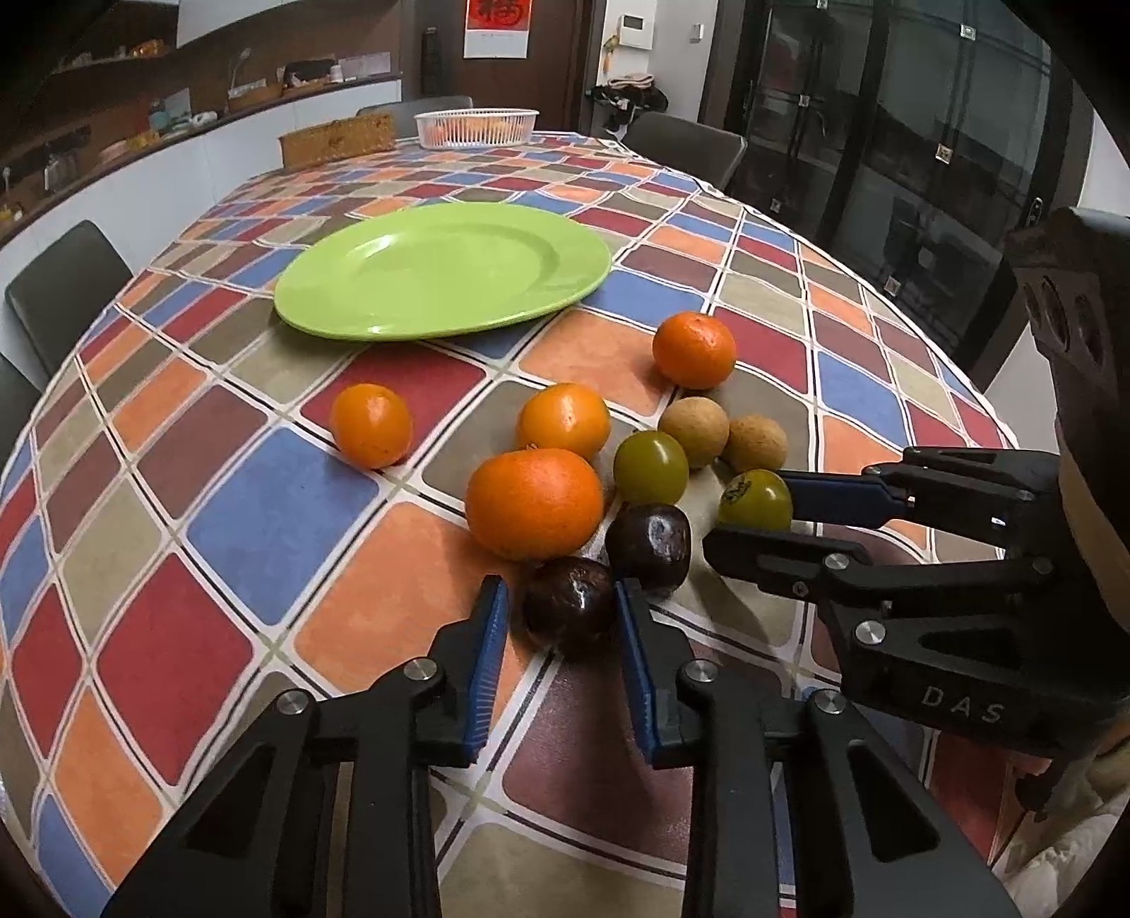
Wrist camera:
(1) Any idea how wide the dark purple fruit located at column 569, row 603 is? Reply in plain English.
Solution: roughly 2.5 centimeters
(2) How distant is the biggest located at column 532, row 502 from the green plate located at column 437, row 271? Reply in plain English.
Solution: It's about 21.3 centimeters.
